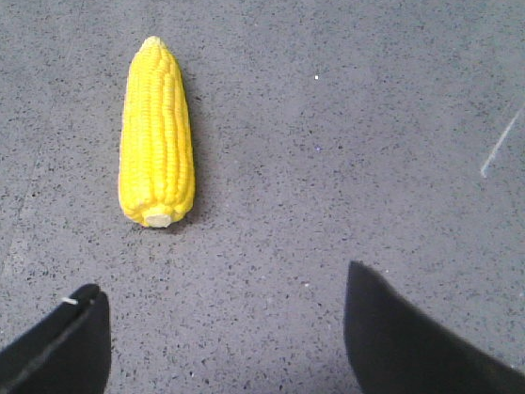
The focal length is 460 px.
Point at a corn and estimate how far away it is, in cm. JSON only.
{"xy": [155, 151], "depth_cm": 30.8}
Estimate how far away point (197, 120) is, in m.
0.383
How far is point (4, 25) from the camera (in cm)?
45.8
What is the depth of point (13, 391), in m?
0.070
